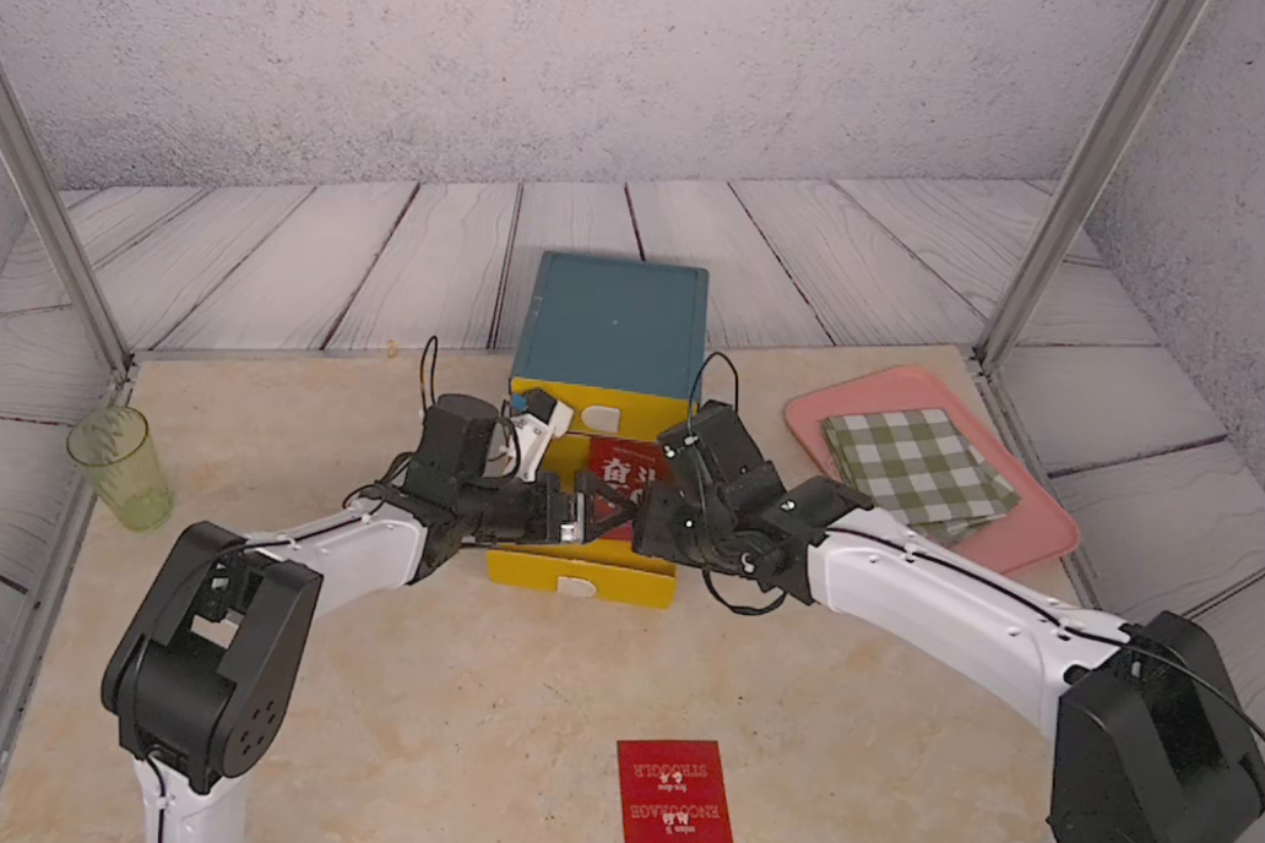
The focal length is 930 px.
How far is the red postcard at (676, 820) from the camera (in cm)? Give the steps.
True size ≈ 10.3 cm
Opposite edges: (620, 823), (731, 816)
Size in pixels = √((731 − 620)² + (823 − 816)²) = 111 px
Depth = focal length × true size ÷ size in pixels = 930 × 10.3 ÷ 111 = 86.3 cm
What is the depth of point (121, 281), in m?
1.183
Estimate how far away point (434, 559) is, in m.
0.751
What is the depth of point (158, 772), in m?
0.539
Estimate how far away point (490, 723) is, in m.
0.914
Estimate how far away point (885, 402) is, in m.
1.174
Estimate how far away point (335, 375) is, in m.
1.220
